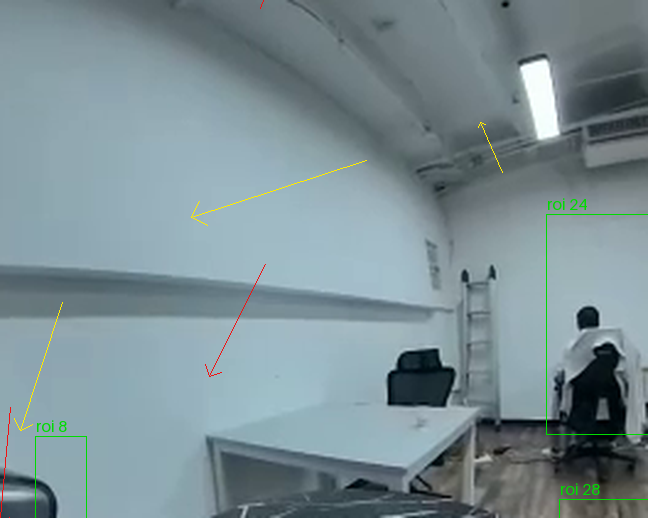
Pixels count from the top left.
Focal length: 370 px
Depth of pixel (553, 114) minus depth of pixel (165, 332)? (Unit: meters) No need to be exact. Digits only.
1.4
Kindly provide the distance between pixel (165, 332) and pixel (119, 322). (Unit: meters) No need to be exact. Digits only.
0.2
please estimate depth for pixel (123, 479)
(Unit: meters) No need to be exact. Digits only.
1.1
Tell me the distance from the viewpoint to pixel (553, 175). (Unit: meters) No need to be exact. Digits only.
4.2
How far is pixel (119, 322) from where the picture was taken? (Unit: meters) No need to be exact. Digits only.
1.3
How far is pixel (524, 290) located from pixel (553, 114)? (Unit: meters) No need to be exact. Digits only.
2.0
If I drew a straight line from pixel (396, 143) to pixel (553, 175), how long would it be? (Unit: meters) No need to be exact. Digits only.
2.0
